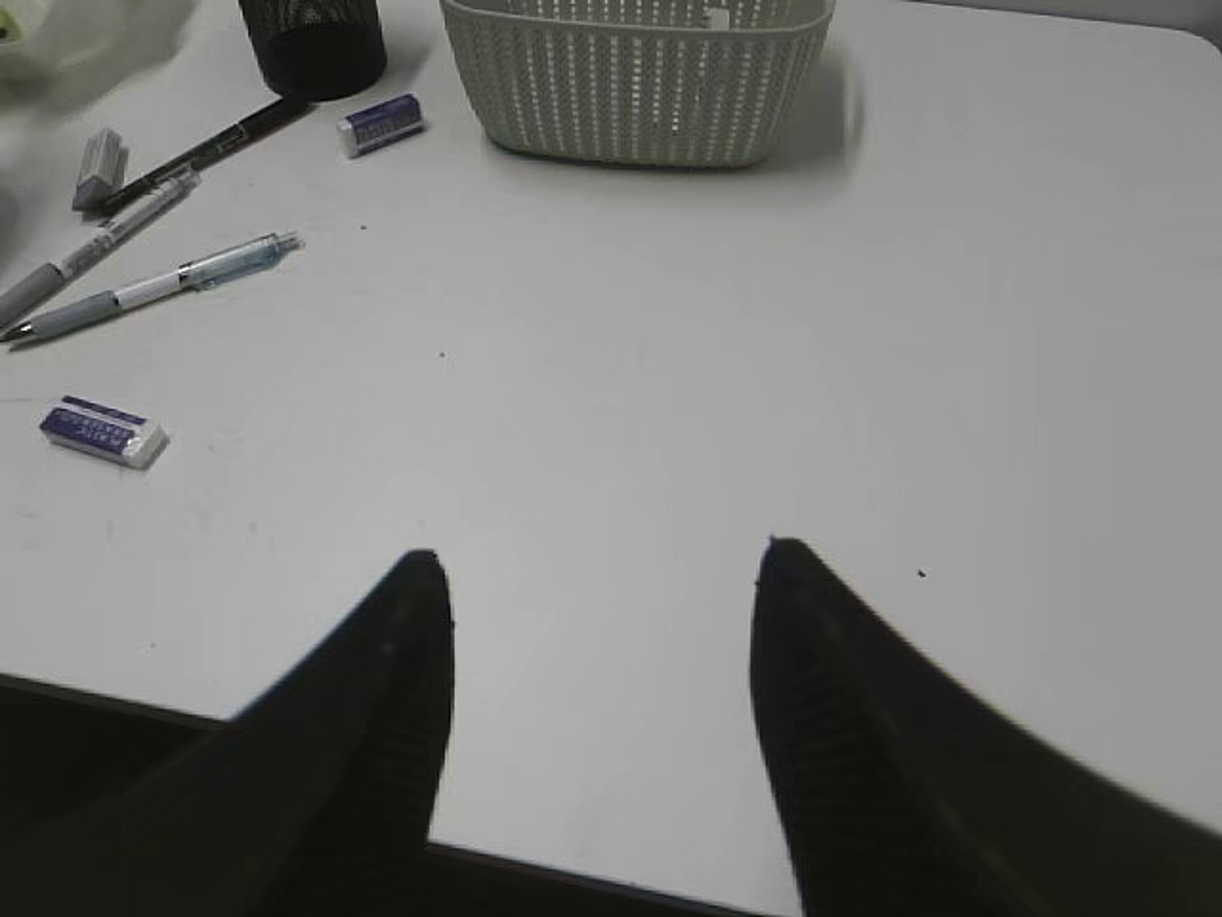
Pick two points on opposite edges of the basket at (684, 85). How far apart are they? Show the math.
Physical size ~ 17.9 cm
Edge pixels: (464, 84), (800, 84)
Size in the image = 800 - 464 = 336 px
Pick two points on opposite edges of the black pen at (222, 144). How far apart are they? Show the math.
Physical size ~ 13.5 cm
Edge pixels: (96, 215), (303, 100)
Size in the image = sqrt((303 - 96)**2 + (215 - 100)**2) = 237 px
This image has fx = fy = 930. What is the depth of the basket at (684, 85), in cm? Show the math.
Distance from the camera = focal length * physical size / size in the image = 930 * 17.9 / 336 = 49.5 cm
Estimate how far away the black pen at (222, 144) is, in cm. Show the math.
Distance from the camera = focal length * physical size / size in the image = 930 * 13.5 / 237 = 53.0 cm
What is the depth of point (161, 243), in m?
0.498
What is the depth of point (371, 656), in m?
0.090
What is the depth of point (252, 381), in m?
0.442
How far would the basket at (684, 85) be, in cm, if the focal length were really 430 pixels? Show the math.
Distance from the camera = focal length * physical size / size in the image = 430 * 17.9 / 336 = 22.9 cm
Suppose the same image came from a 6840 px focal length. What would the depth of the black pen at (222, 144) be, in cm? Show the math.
Distance from the camera = focal length * physical size / size in the image = 6840 * 13.5 / 237 = 389.6 cm
